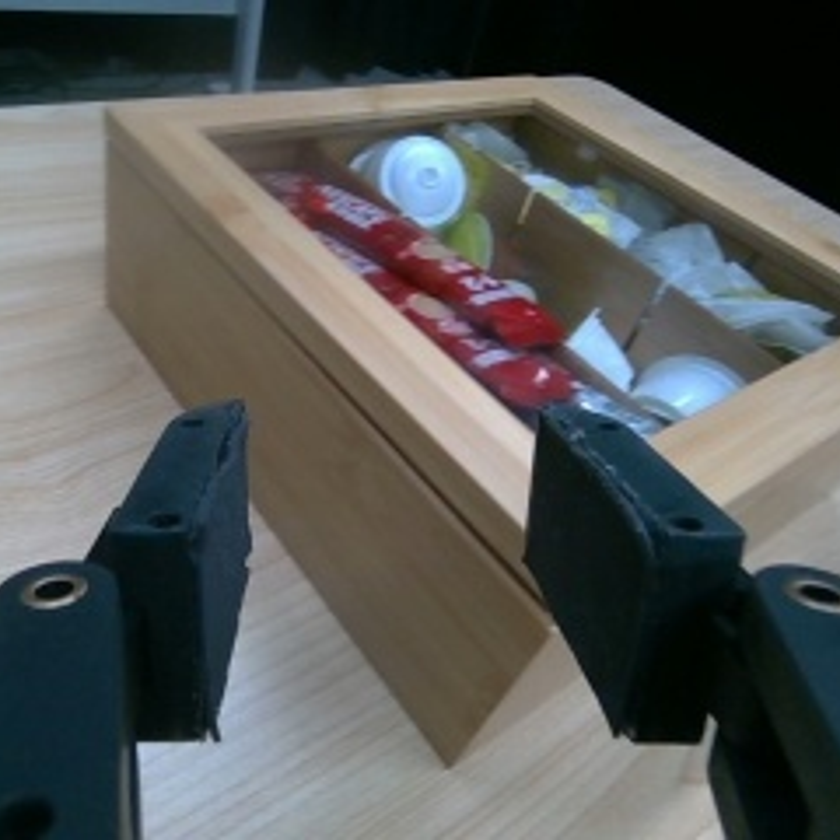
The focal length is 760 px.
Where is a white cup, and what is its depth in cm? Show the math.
Pixel: (407, 166)
Edges: (382, 142), (460, 208)
Span in the image = √((460 - 382)² + (208 - 142)²) = 102 px
True span ≈ 4.2 cm
Distance from the camera = focal length × true span / span in the image = 760 × 4.2 / 102 = 31.3 cm
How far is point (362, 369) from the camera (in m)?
0.19
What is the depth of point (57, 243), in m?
0.35
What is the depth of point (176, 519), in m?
0.07
